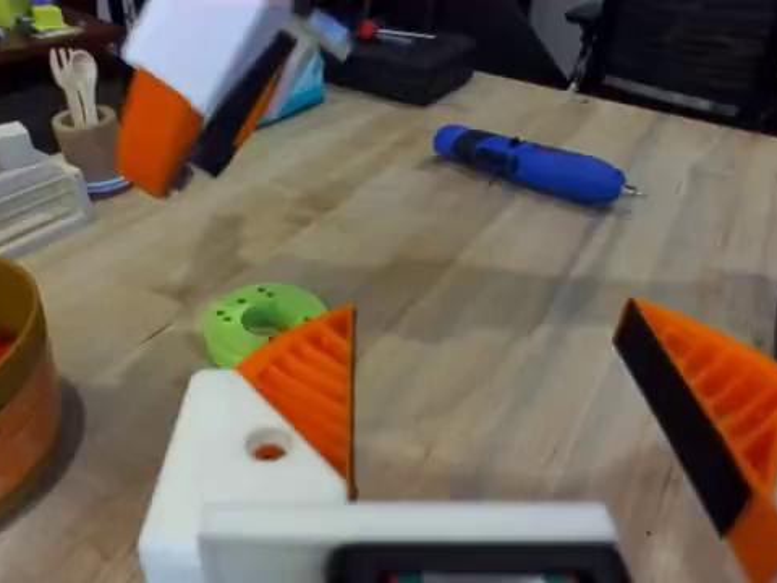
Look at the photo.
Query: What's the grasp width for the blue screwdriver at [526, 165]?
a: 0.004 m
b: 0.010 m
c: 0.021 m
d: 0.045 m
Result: d
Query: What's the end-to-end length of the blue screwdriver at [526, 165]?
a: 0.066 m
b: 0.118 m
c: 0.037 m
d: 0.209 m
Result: d
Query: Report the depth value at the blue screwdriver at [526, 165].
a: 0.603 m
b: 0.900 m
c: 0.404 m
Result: a
